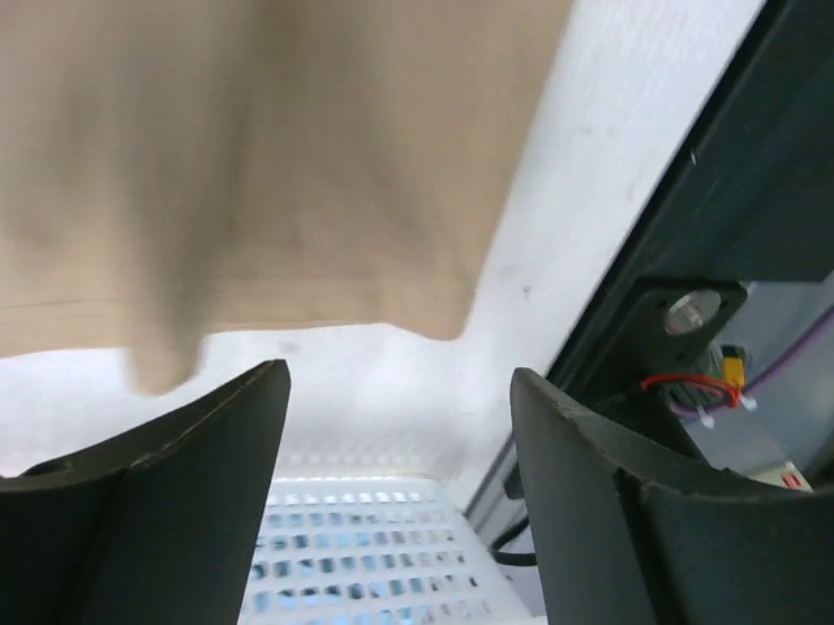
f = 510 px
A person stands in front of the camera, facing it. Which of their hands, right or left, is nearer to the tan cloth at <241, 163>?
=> right
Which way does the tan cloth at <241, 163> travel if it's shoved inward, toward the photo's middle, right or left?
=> right
